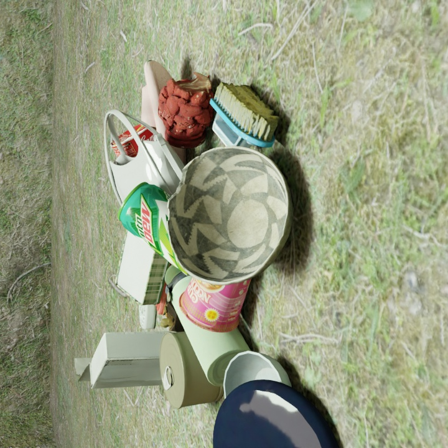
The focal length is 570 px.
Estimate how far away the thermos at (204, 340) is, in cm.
90.9
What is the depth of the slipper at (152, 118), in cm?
102.8
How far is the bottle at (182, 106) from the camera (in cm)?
93.3
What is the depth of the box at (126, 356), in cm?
123.0
